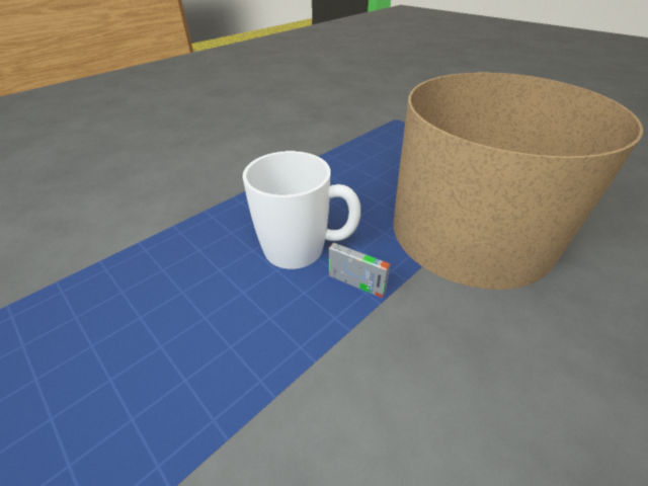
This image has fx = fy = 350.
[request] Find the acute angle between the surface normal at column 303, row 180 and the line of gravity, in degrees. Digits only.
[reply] 88
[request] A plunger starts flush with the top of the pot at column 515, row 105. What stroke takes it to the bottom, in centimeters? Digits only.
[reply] 12.6
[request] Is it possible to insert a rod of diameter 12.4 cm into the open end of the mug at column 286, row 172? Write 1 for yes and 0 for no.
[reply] 0
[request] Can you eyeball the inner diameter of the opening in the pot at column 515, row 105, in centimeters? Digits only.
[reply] 16.2
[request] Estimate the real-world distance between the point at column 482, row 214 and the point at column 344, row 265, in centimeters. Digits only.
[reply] 11.3
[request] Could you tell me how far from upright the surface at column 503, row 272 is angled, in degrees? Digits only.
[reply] 2
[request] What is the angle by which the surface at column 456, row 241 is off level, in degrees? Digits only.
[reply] 88
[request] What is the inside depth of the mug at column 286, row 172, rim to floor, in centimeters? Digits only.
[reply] 7.9
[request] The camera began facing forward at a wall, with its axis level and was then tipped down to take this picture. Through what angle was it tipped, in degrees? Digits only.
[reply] 42
